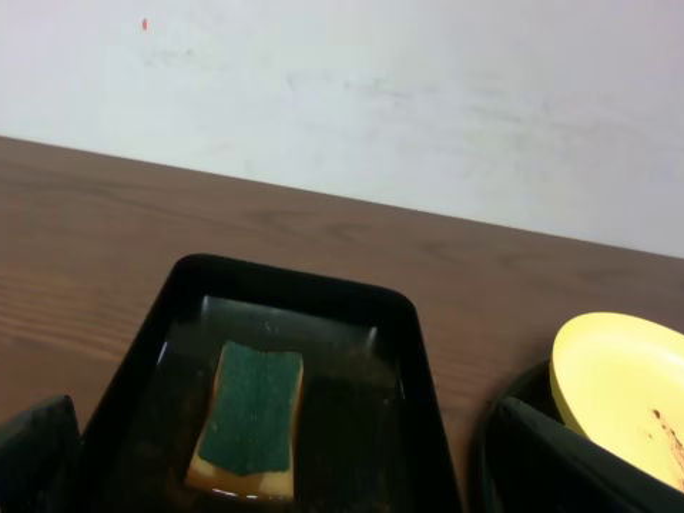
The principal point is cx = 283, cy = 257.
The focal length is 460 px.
**What translation, in millimeters, carries the fingertip point onto the sponge? Express it along the camera axes: x right, y down, z forward.**
(-22, 79, 154)

